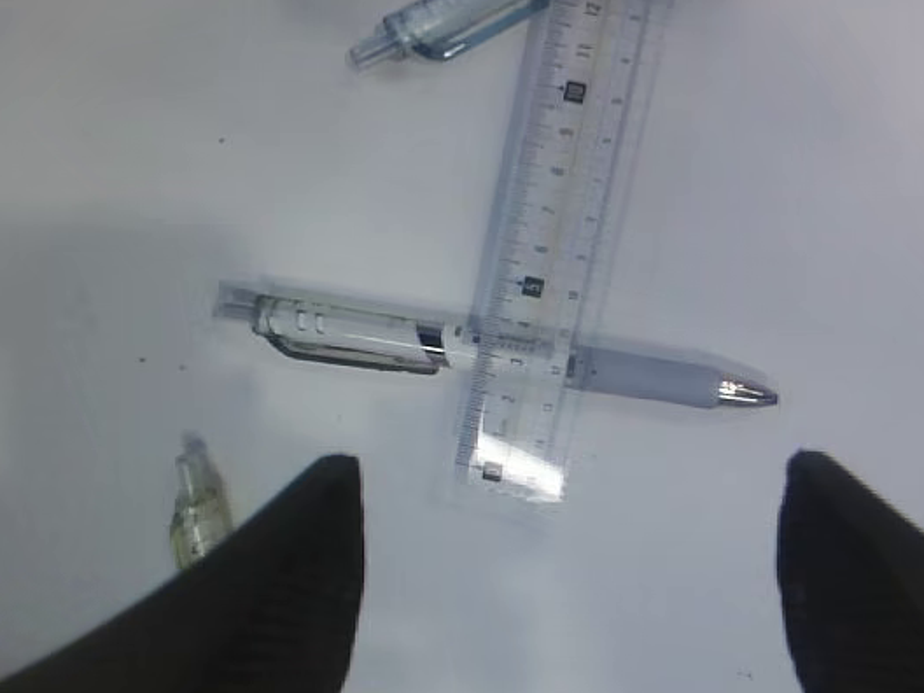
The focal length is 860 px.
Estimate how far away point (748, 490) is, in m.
0.233
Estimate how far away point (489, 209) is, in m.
0.227
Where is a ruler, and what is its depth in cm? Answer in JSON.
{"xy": [592, 70], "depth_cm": 21.3}
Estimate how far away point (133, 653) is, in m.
0.073
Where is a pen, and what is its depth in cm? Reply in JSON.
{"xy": [307, 329], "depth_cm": 22.3}
